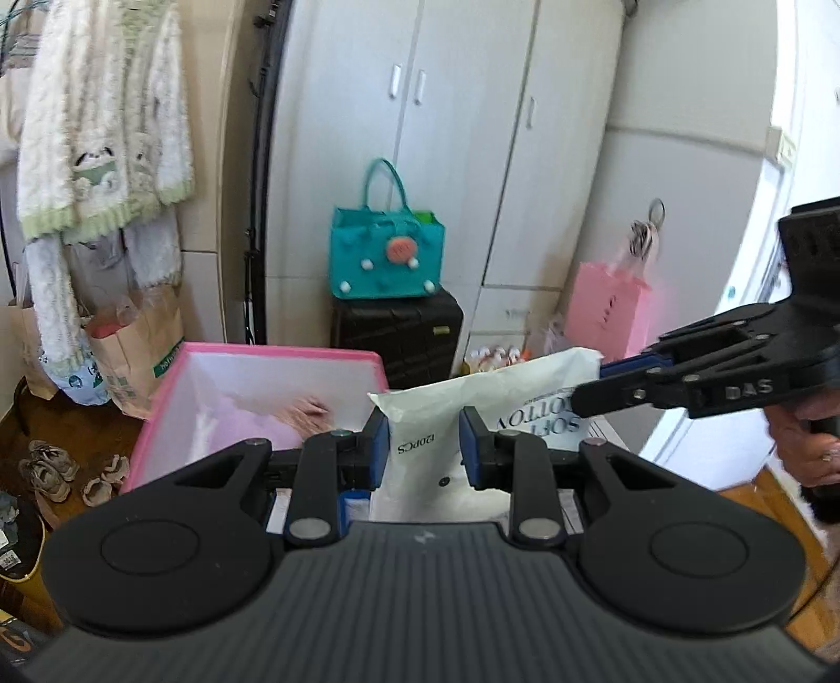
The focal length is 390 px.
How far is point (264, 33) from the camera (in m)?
0.90
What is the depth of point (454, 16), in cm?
80.9
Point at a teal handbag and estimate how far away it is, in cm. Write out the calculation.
Pixel: (383, 255)
Edge pixels: (331, 227), (444, 233)
Apparent span = √((444 − 331)² + (233 − 227)²) = 113 px
Physical span ≈ 27.5 cm
Depth = focal length × physical span ÷ apparent span = 390 × 27.5 ÷ 113 = 94.9 cm
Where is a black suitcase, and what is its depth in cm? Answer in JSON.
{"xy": [412, 333], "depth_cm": 101.0}
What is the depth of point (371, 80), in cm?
85.8
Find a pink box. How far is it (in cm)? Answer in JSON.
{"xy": [258, 375], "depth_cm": 36.1}
